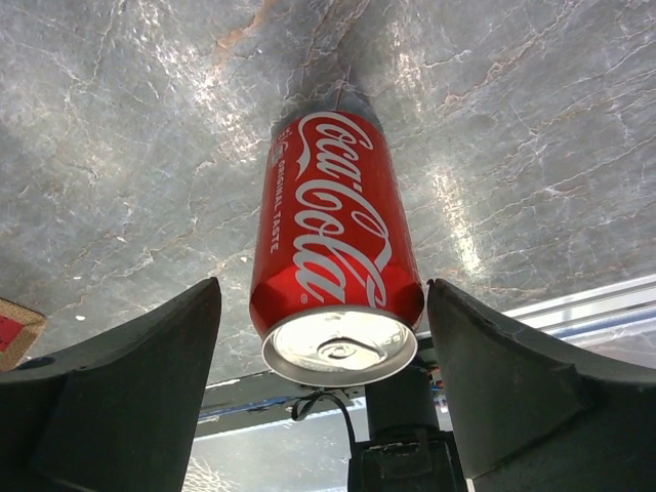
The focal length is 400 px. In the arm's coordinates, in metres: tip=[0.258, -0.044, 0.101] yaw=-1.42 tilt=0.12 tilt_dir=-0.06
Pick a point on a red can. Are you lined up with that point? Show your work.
Red can: pixel (338, 294)
Where the gripper would land: (322, 292)
Offset right in the picture ≈ 0.004 m
Offset up in the picture ≈ 0.020 m
Picture right, in the arm's axes = (cos(yaw), sin(yaw)) = (cos(-1.42), sin(-1.42)) = (0.150, -0.989)
Picture up, in the arm's axes = (-sin(yaw), cos(yaw)) = (0.989, 0.150)
Move = offset right · picture right + offset up · picture up = 0.004 · (0.150, -0.989) + 0.020 · (0.989, 0.150) = (0.020, -0.001) m
New position = tip + move = (0.258, -0.044) + (0.020, -0.001) = (0.278, -0.045) m
Distance to move = √(0.020² + (-0.001)²) = 0.02002 m
Lined up (within 0.02 m)? 0.02002 ≥ 0.02, so no
